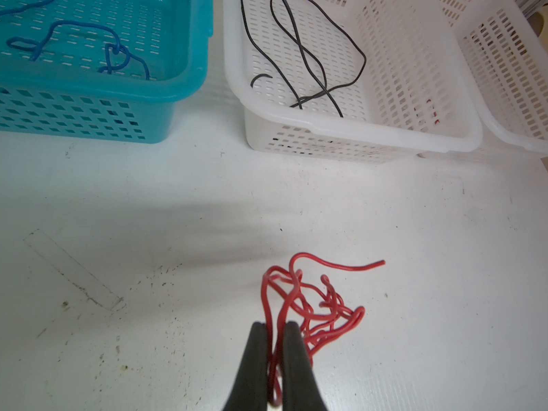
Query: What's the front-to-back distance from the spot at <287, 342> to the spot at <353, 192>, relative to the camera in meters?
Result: By about 0.213 m.
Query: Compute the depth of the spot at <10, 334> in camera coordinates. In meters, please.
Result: 0.160 m from the camera.
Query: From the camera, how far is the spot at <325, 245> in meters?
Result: That's 0.256 m.
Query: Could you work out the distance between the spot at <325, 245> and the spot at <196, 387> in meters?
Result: roughly 0.168 m
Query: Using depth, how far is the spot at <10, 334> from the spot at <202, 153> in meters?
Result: ~0.193 m
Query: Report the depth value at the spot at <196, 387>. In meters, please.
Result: About 0.182 m.
